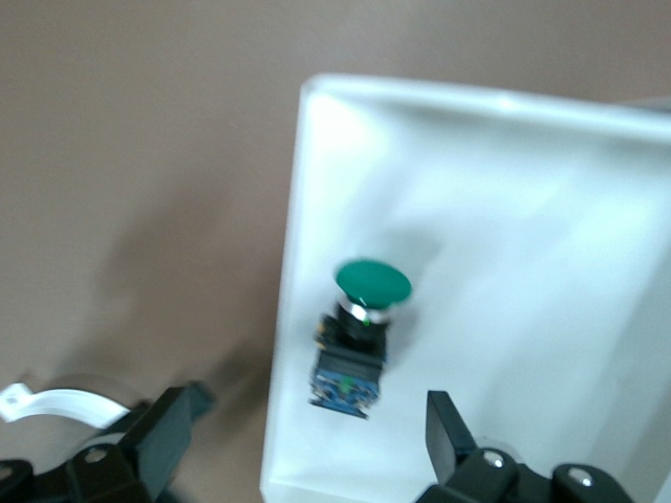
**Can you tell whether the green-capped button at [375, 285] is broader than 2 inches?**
nope

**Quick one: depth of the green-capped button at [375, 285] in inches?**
8.5 inches

